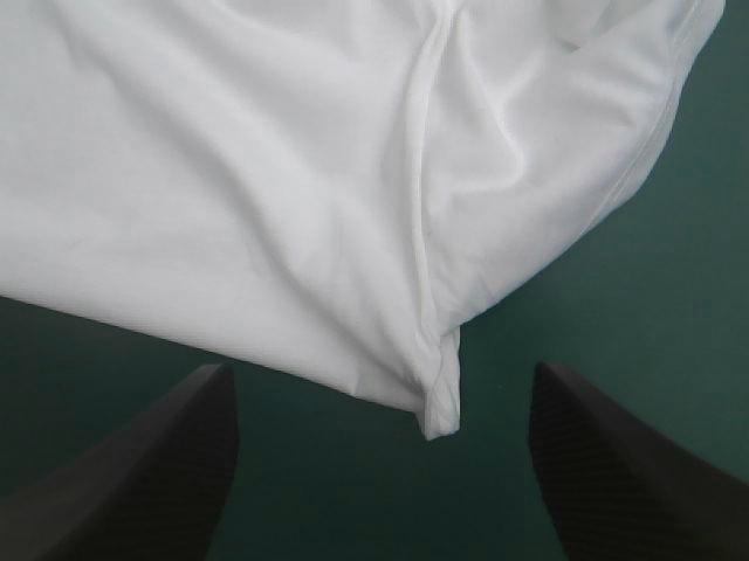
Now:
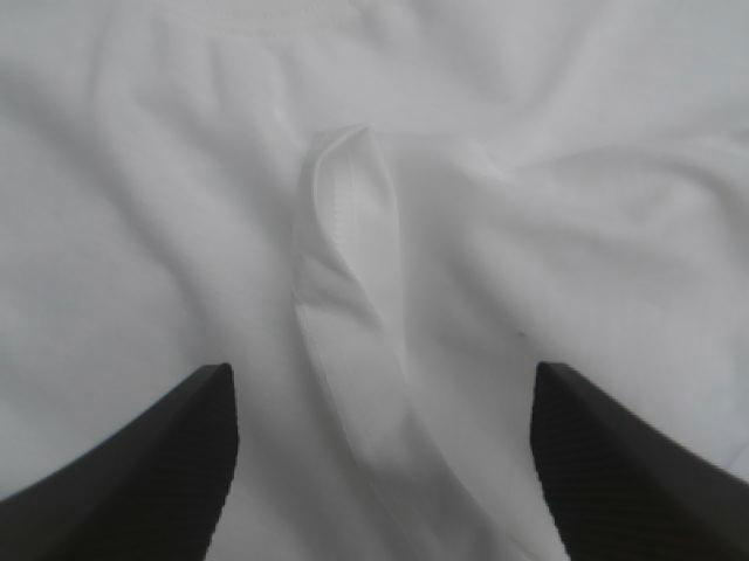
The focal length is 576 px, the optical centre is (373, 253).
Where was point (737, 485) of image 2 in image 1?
on the gripper
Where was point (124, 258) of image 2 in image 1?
[60, 65]
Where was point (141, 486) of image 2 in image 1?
on the gripper
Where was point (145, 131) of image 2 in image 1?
out of view
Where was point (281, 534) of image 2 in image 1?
[194, 210]
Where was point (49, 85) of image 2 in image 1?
out of view
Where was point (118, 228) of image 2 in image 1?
[53, 46]
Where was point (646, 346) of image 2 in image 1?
[380, 28]
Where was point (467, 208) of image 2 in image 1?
out of view
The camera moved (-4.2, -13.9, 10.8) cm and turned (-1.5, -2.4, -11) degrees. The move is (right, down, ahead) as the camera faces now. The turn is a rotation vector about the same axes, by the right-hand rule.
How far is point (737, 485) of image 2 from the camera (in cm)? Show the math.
Match in image 1: it moves with the camera, so can't triangulate
Depth ≈ 7.5 cm
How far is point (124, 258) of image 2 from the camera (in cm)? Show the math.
Match in image 1: (60, 65)
Lens distortion: small
With the camera's turn undone = (60, 65) rotated by (1.5, 2.4, 11) degrees = (130, -1)
Shift in y = -1 - 258 = -259 px
Pixels from centre = -1 - 253 = -254 px
Depth = (focal length · move down - pixels from centre · move ahead) / shift = (576 · (-13.9) - (-254) · 10.8) / (-259) = (-8006.4 - (-2743.2)) / (-259) = -5263.2 / (-259) = 20.3 cm
